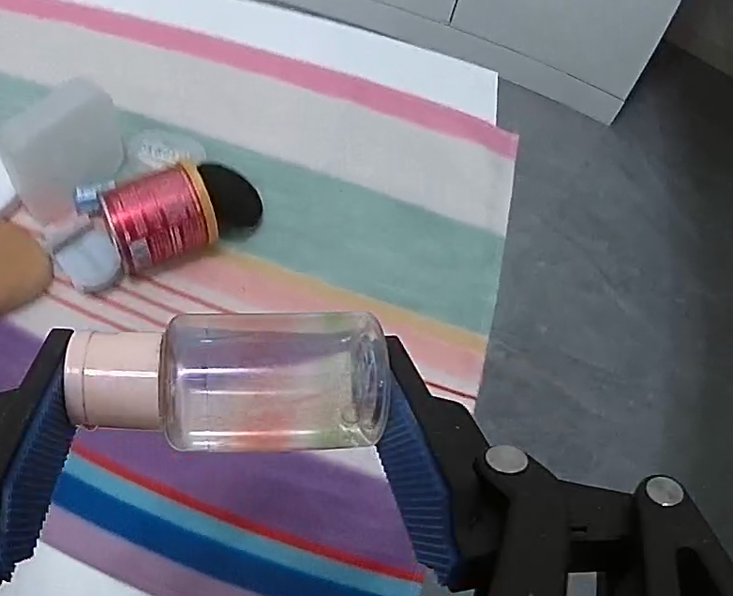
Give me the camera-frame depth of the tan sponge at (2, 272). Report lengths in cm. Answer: around 31.1 cm
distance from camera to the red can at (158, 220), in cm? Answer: around 31.9 cm
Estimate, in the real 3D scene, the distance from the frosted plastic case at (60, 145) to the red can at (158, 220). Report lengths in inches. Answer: around 3.2 in
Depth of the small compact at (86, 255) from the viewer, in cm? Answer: around 33.1 cm
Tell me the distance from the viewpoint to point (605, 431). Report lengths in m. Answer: around 0.901 m
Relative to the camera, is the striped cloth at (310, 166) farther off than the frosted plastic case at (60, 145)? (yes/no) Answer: yes
